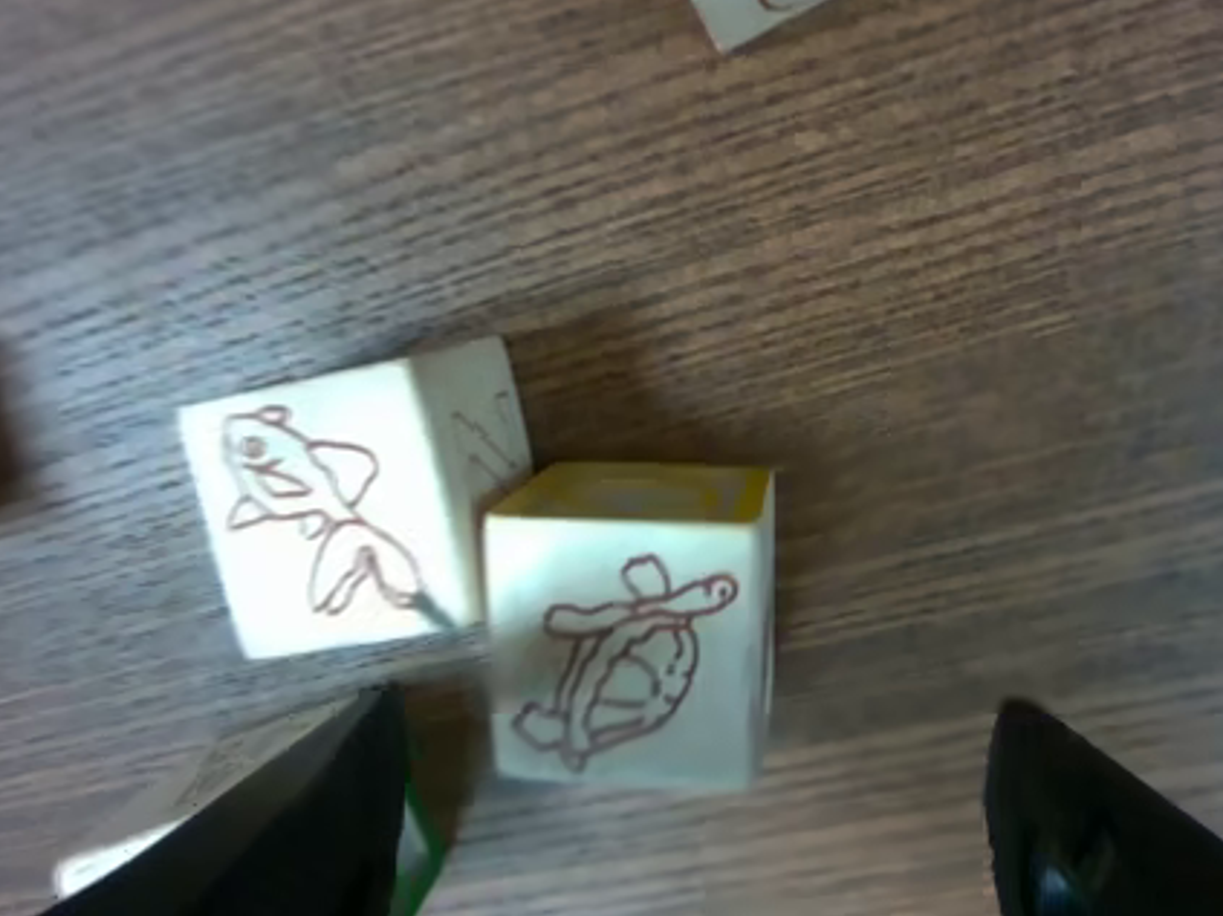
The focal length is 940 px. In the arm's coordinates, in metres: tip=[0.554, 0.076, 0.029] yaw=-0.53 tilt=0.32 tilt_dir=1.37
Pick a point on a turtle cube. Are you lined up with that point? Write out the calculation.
Turtle cube: pixel (631, 544)
Spot straight below the gripper: (700, 719)
Gap right in the image ≈ -0.007 m
Gap up in the image ≈ 0.019 m
Image right, in the arm's axes = (cos(yaw), sin(yaw)) = (cos(-0.53), sin(-0.53)) = (0.863, -0.506)
Image up, in the arm's axes = (-sin(yaw), cos(yaw)) = (0.506, 0.863)
Move = gap right × image right + gap up × image up = -0.007 × (0.863, -0.506) + 0.019 × (0.506, 0.863) = (0.004, 0.020) m
Target = tip + move = (0.554, 0.076) + (0.004, 0.020) = (0.558, 0.096) m
Length of the move = √(0.004² + 0.020²) = 0.02040 m
Lined up (within 0.02 m)? 0.02040 ≥ 0.02, so no
